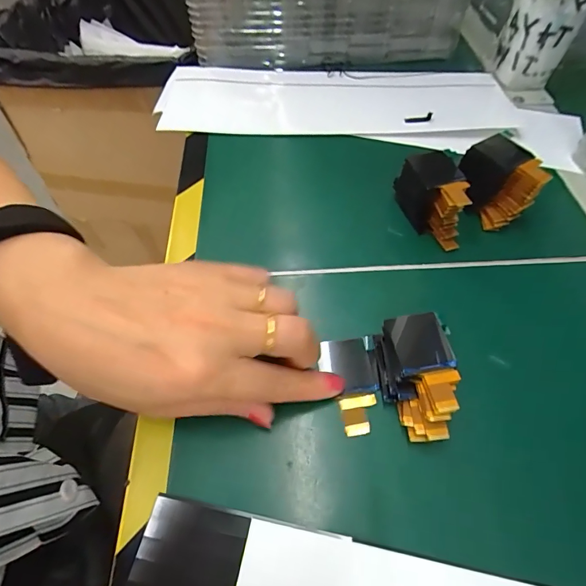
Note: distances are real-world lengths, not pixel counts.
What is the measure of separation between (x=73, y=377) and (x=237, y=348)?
73 millimetres

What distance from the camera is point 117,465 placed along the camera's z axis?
34.4 centimetres

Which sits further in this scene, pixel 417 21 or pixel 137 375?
pixel 417 21

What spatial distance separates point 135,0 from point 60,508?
1396mm

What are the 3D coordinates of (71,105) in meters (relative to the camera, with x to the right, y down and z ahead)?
(-0.444, -0.377, 0.774)

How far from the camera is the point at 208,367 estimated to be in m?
0.161

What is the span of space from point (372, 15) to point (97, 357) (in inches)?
15.57

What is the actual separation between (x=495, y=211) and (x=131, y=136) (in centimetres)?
75.9

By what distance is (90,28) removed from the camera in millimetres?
961

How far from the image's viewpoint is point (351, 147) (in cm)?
34.1

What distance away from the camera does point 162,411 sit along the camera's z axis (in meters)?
0.173

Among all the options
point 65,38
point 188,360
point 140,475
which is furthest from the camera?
point 65,38

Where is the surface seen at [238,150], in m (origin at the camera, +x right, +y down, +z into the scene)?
(-0.050, -0.131, 0.355)

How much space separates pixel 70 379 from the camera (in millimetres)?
171

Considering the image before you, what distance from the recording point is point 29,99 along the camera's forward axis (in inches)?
30.79

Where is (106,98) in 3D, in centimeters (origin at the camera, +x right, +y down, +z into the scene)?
(-36.1, -37.7, 74.7)

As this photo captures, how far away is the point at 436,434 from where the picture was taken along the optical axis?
0.185 metres

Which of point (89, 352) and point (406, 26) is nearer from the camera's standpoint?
point (89, 352)

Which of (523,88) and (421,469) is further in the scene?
(523,88)

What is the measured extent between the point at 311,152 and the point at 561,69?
0.307 metres

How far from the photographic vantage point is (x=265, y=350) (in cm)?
17.6

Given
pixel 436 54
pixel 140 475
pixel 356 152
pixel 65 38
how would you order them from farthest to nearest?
1. pixel 65 38
2. pixel 436 54
3. pixel 356 152
4. pixel 140 475

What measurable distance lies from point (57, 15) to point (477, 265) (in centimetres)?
115.5
